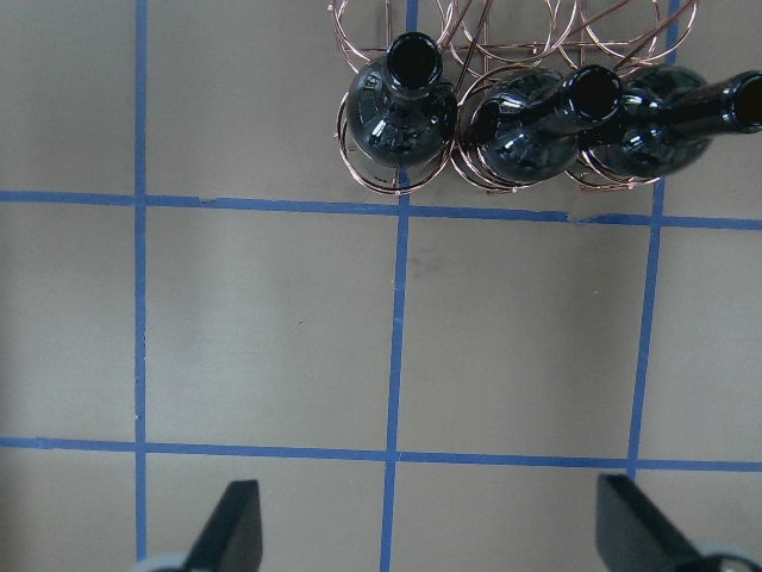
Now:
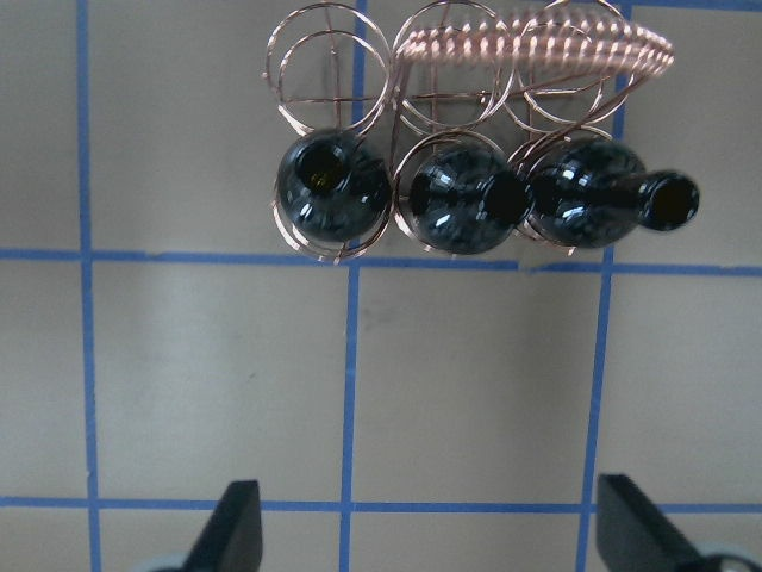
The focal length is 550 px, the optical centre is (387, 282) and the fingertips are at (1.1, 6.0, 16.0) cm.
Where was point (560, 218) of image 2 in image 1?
[626, 146]
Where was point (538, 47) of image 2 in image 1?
out of view
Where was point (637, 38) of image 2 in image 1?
out of view
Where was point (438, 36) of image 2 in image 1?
out of view
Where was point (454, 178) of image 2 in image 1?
[522, 99]
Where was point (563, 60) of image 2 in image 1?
out of view
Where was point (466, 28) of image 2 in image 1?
out of view
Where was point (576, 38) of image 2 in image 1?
out of view
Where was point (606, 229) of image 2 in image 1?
[673, 153]
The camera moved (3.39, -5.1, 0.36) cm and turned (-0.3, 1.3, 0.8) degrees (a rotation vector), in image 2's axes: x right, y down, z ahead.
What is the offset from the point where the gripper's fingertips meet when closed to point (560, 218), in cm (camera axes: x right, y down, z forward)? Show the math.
In image 1: (626, 146)
Lens distortion: small
Corrected for the turn = (626, 146) rotated by (0.3, -1.3, -0.8) degrees = (610, 141)
Shift in y = 141 - 218 = -77 px
Pixels from centre = 141 - 282 = -141 px
Depth = (focal length * move down - pixels from centre * move ahead) / shift = (550 * (-5.1) - (-141) * 0.36) / (-77) = (-2805 - (-50.76)) / (-77) = -2754.24 / (-77) = 35.8 cm
Right of the camera = (x - centre x) * depth / focal length = (560 - 387) * 35.8 / 550 = 11.3 cm
Down from the camera = (y - centre y) * depth / focal length = (218 - 282) * 35.8 / 550 = -4.2 cm
From the fingertips = (right, down, depth) - fingertips = (11.3, -4.2, 35.8) - (1.1, 6.0, 16.0) = (10.2, -10.2, 19.8) cm
Would the fingertips close on that exact spot? no
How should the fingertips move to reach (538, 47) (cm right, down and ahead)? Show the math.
In image 1: out of view, so can't triangulate
Estimated depth ~ 18.2 cm
Right of the camera = (x - centre x) * depth / focal length = (538 - 387) * 18.2 / 550 = 5.0 cm
Down from the camera = (y - centre y) * depth / focal length = (47 - 282) * 18.2 / 550 = -7.8 cm
From the fingertips = (right, down, depth) - fingertips = (5.0, -7.8, 18.2) - (1.1, 6.0, 16.0) = (3.9, -13.8, 2.2) cm
Would the fingertips close on that exact spot? no
